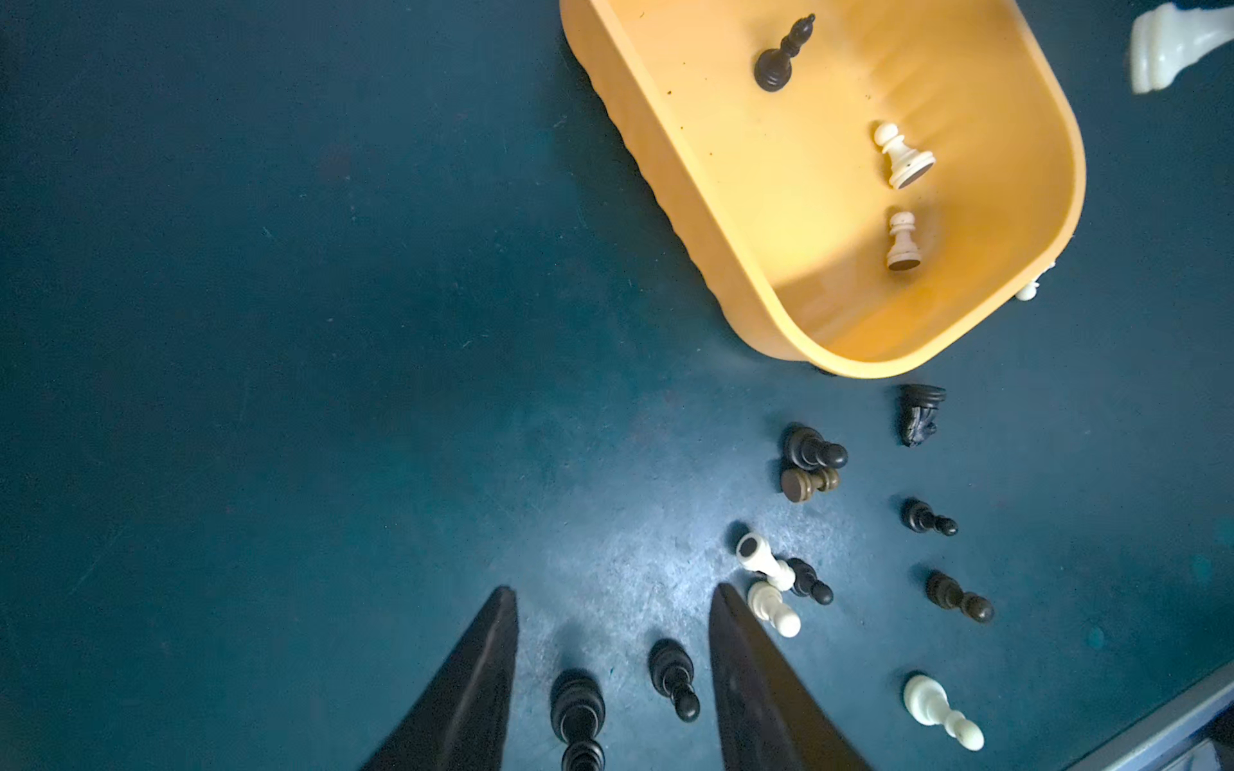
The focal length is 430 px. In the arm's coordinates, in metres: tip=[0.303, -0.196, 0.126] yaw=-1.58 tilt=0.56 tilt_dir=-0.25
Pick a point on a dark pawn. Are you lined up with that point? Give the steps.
Dark pawn: pixel (670, 665)
Spot straight below the gripper: (576, 506)
Gap right in the picture ≈ 0.044 m
Gap up in the picture ≈ -0.070 m
Picture right, in the arm's axes = (cos(yaw), sin(yaw)) = (cos(-1.58), sin(-1.58)) = (-0.009, -1.000)
Picture up, in the arm's axes = (-sin(yaw), cos(yaw)) = (1.000, -0.009)
Move = gap right × picture right + gap up × picture up = 0.044 × (-0.009, -1.000) + (-0.070) × (1.000, -0.009) = (-0.070, -0.043) m
New position = tip + move = (0.303, -0.196) + (-0.070, -0.043) = (0.233, -0.239) m
Distance to move = √((-0.070)² + (-0.043)²) = 0.082 m
Lined up (within 0.02 m)? 0.082 ≥ 0.02, so no
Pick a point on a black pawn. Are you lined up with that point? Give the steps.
Black pawn: pixel (807, 587)
Spot straight below the gripper: (576, 506)
Gap right in the picture ≈ 0.112 m
Gap up in the picture ≈ -0.039 m
Picture right, in the arm's axes = (cos(yaw), sin(yaw)) = (cos(-1.58), sin(-1.58)) = (-0.009, -1.000)
Picture up, in the arm's axes = (-sin(yaw), cos(yaw)) = (1.000, -0.009)
Move = gap right × picture right + gap up × picture up = 0.112 × (-0.009, -1.000) + (-0.039) × (1.000, -0.009) = (-0.040, -0.112) m
New position = tip + move = (0.303, -0.196) + (-0.040, -0.112) = (0.263, -0.308) m
Distance to move = √((-0.040)² + (-0.112)²) = 0.119 m
Lined up (within 0.02 m)? 0.119 ≥ 0.02, so no
